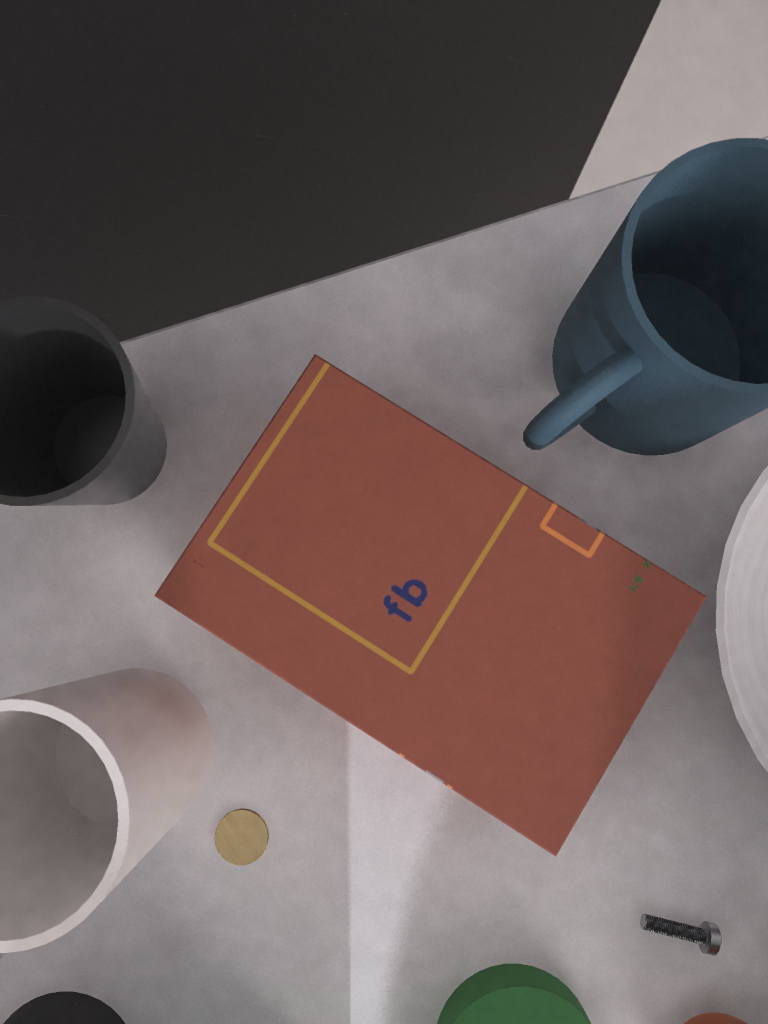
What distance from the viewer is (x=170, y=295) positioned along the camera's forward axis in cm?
75.1

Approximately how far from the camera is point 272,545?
26.6 cm

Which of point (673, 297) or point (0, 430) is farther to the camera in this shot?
point (673, 297)

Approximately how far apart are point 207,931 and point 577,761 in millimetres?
166

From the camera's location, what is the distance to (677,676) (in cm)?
32.3

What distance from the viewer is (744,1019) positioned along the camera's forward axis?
1.010 ft

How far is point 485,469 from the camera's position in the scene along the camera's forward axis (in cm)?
26.9

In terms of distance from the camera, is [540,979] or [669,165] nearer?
[669,165]

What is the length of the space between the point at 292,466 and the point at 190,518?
81mm

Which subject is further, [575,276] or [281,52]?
[281,52]

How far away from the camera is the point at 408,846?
1.033ft

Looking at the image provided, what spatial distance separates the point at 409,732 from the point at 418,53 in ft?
1.544

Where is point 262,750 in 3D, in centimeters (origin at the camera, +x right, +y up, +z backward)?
(-4.9, -9.7, -31.9)

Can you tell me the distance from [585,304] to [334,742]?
0.196m

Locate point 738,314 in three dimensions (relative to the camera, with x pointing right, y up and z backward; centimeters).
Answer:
(14.9, 8.3, -32.9)

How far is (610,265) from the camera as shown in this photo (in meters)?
0.255

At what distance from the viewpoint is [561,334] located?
1.065 feet
